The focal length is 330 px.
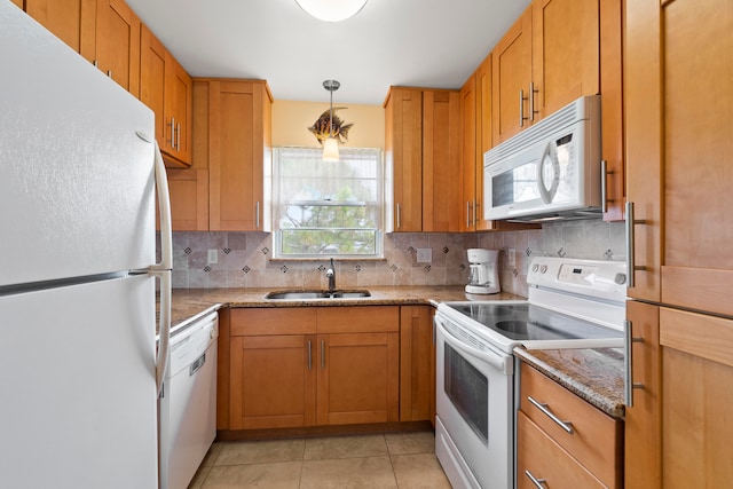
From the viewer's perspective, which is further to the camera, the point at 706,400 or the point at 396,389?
the point at 396,389

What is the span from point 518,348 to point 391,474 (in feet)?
3.85

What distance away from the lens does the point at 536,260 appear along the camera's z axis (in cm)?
191

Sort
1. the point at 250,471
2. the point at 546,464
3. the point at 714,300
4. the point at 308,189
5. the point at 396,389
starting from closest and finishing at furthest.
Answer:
the point at 714,300, the point at 546,464, the point at 250,471, the point at 396,389, the point at 308,189

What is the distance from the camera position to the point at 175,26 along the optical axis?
1755 mm

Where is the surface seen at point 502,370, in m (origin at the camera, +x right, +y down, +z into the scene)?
(0.48, 0.44, 1.16)

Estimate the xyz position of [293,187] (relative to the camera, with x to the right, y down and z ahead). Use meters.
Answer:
(-0.60, -0.47, 2.69)

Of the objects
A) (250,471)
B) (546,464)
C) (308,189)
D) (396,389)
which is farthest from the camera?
(308,189)

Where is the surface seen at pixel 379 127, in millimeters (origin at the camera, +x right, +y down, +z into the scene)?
(110, -977, 2752)

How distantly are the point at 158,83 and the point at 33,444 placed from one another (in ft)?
6.37

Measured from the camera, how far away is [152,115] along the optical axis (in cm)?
90

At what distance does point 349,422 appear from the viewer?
2.08 m

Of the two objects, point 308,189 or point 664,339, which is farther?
point 308,189

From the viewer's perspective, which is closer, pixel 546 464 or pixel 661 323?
pixel 661 323

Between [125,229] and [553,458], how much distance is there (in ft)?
4.25

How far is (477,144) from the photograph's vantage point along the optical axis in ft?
7.07

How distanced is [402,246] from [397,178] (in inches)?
23.8

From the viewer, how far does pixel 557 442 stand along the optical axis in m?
0.95

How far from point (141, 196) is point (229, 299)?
137cm

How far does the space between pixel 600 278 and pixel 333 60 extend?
1.88 m

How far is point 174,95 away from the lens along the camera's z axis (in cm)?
205

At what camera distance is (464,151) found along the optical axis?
2.37 m

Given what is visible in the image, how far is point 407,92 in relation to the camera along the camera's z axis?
239cm
